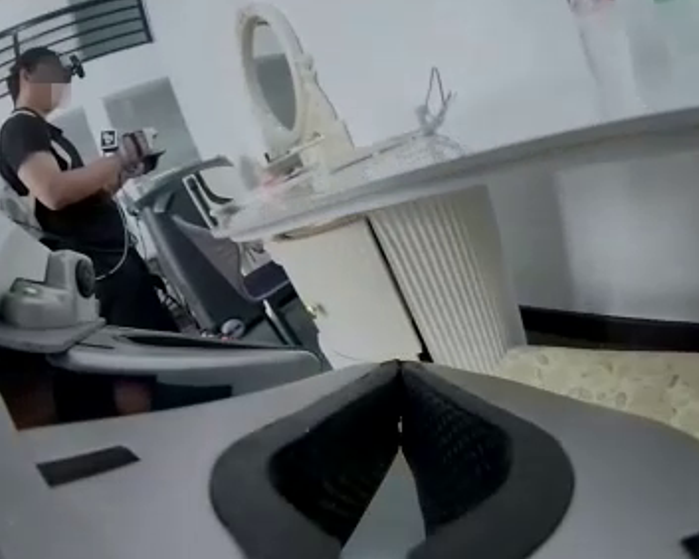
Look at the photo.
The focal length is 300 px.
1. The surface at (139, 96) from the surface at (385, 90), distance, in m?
Roughly 3.58 m.
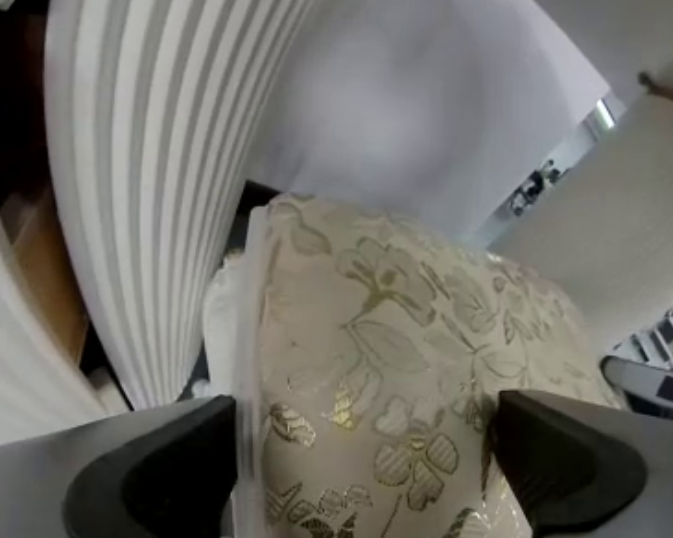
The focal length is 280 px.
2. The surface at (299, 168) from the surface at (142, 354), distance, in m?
Roughly 0.51 m.
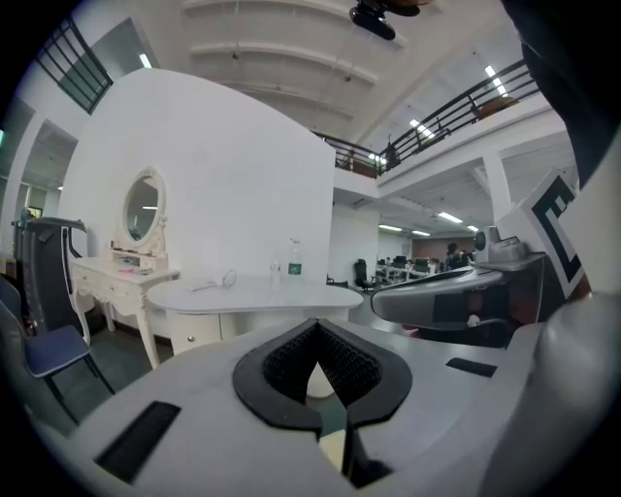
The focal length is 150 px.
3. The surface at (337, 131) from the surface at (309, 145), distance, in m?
Roughly 4.99 m.
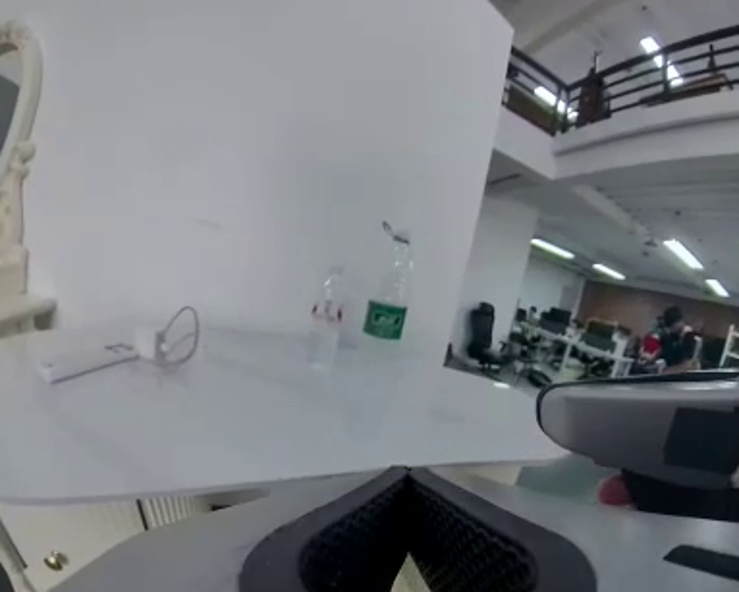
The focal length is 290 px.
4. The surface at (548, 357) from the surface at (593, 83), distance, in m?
Roughly 4.90 m.
